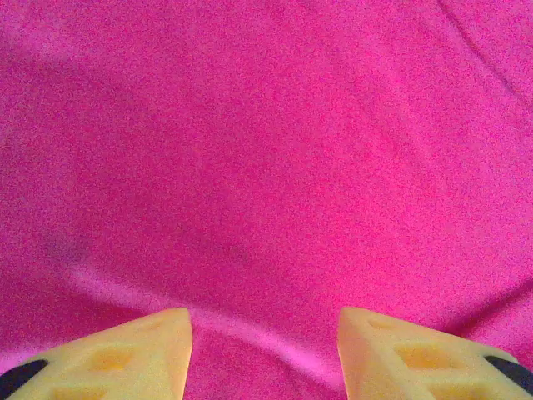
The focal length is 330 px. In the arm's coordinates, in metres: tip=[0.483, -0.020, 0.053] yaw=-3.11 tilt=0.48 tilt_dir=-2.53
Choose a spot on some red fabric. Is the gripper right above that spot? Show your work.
Red fabric: at (263, 166)
Going straight down, the gripper lands at: (232, 283)
Gap right in the image ≈ 0.011 m
Gap up in the image ≈ 0.042 m
Image right, in the arm's axes = (cos(yaw), sin(yaw)) = (cos(-3.11), sin(-3.11)) = (-1.000, -0.032)
Image up, in the arm's axes = (-sin(yaw), cos(yaw)) = (0.032, -1.000)
Move = gap right * image right + gap up * image up = 0.011 * (-1.000, -0.032) + 0.042 * (0.032, -1.000) = (-0.010, -0.042) m
Target = tip + move = (0.483, -0.020) + (-0.010, -0.042) = (0.473, -0.062) m
Length of the move = sqrt((-0.010)^2 + (-0.042)^2) = 0.043 m
Lined up (within 0.02 m)? 0.043 >= 0.02, so no
